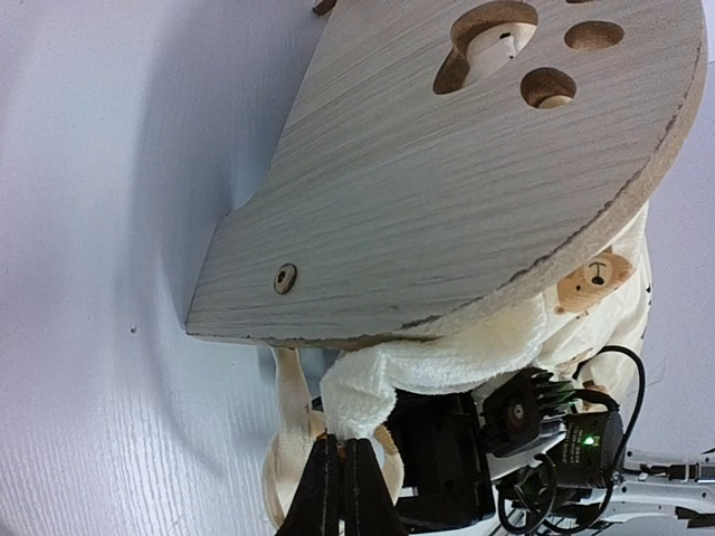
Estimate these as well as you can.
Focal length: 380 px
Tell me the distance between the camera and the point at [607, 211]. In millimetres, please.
63 mm
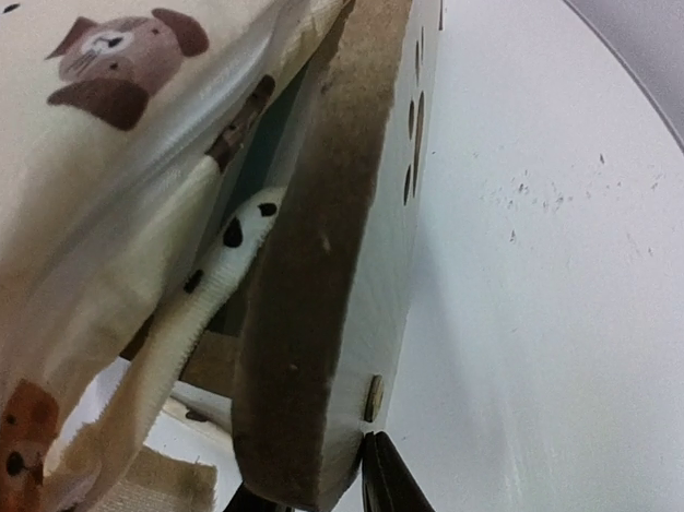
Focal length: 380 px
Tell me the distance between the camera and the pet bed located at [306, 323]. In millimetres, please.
52 mm
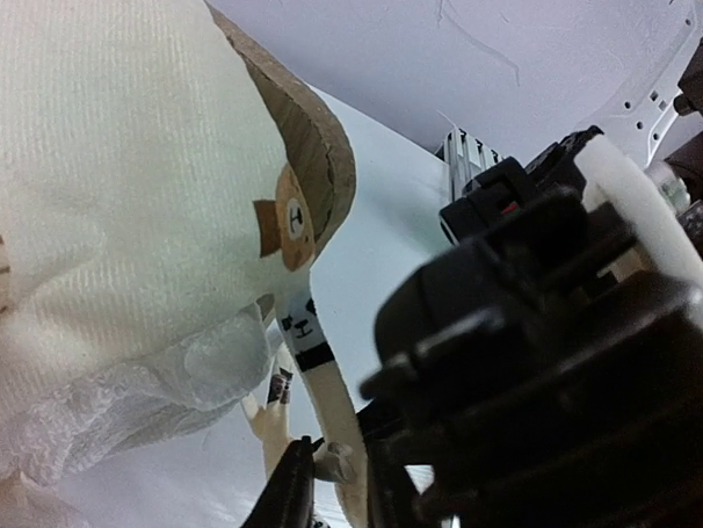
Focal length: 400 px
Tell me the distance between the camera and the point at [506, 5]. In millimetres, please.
359 mm
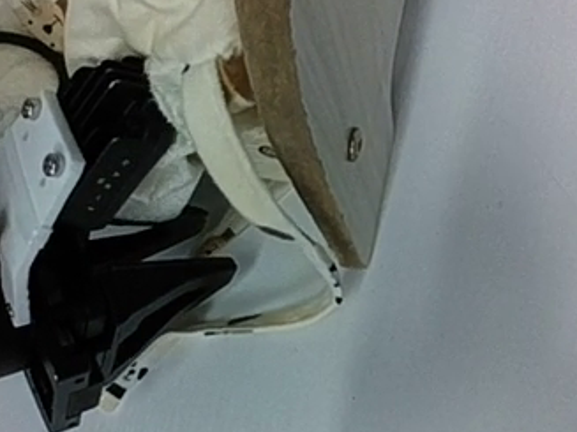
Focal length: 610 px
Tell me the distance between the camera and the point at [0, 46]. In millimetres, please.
193 mm
